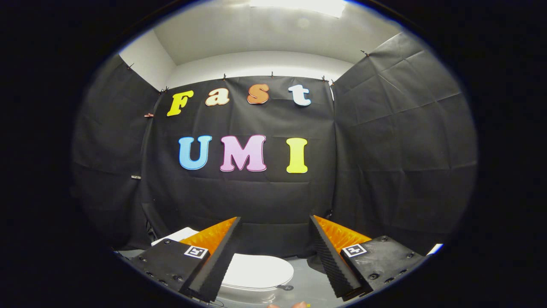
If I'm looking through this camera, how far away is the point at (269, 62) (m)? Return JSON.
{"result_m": 1.234}
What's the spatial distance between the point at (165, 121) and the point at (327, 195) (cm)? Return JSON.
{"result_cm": 179.7}
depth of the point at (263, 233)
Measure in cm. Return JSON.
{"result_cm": 98.2}
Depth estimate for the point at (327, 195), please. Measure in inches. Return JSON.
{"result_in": 41.4}
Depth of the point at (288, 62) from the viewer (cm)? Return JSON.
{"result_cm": 124.5}
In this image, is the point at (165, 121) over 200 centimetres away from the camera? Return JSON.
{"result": false}
